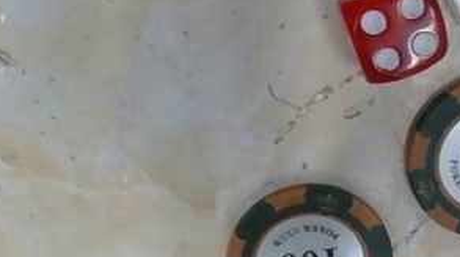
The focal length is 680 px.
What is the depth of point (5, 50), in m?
0.14
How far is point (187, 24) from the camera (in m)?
0.14
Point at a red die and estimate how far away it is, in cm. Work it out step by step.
Location: (388, 7)
Endpoints: (352, 42), (440, 10)
Size in pixels = √((440 - 352)² + (42 - 10)²) = 94 px
True size ≈ 1.8 cm
Depth = focal length × true size / size in pixels = 680 × 1.8 / 94 = 13.0 cm
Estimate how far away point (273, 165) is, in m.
0.15
